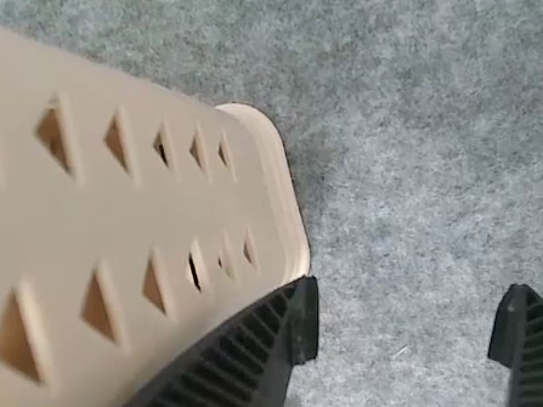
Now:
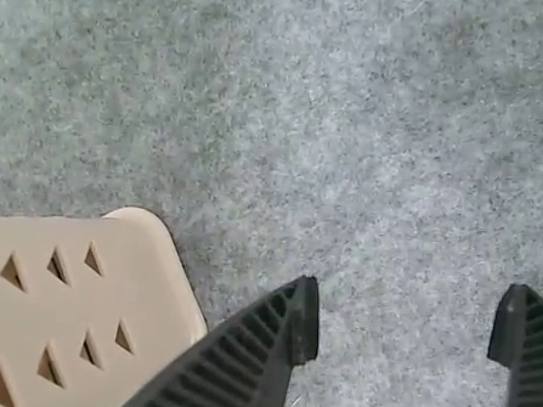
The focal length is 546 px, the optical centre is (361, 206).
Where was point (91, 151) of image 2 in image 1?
[199, 32]
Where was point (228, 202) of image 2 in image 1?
[357, 115]
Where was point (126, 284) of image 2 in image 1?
[248, 190]
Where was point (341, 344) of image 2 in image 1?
[465, 296]
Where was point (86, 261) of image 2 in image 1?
[219, 153]
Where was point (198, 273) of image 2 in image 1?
[308, 193]
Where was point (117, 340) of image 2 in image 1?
[244, 252]
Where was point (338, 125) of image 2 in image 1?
[505, 44]
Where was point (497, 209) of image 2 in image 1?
out of view
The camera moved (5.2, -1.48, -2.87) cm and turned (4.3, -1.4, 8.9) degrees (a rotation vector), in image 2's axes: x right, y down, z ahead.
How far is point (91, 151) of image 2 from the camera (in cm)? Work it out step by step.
Same point in image 1: (199, 32)
Lens distortion: small
Without the rotation = (199, 32) rotated by (-4.3, 1.4, -8.9) degrees = (195, 102)
Disparity in x = 195 - 91 = 104 px
Pixels from centre = 195 - 361 = -166 px
Depth = (focal length * move right - pixels from centre * move ahead) / disparity = (546 * 5.2 - (-166) * (-2.87)) / 104 = (2839.2 - 476.42) / 104 = 2362.78 / 104 = 22.7 cm
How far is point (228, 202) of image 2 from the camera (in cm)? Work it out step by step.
Same point in image 1: (357, 115)
Lens distortion: small
Without the rotation = (357, 115) rotated by (-4.3, 1.4, -8.9) degrees = (360, 157)
Disparity in x = 360 - 228 = 132 px
Pixels from centre = 360 - 361 = -1 px
Depth = (focal length * move right - pixels from centre * move ahead) / disparity = (546 * 5.2 - (-1) * (-2.87)) / 132 = (2839.2 - 2.87) / 132 = 2836.33 / 132 = 21.5 cm
